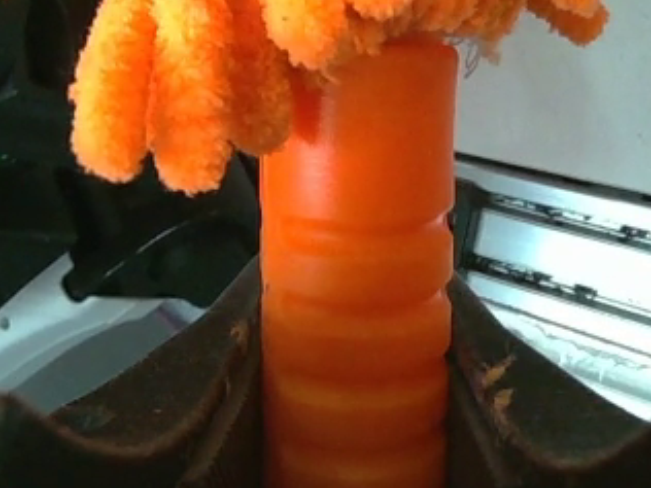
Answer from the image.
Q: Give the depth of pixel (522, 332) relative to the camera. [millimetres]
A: About 368 mm.
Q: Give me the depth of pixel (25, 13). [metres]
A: It's 0.186 m away.
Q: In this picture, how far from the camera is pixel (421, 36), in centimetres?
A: 9.0 cm or so.
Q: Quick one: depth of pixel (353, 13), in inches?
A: The camera is 3.2 in from pixel (353, 13).
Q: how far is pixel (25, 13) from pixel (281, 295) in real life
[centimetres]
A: It comes to 12.1 cm.
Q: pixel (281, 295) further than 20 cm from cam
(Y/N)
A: N
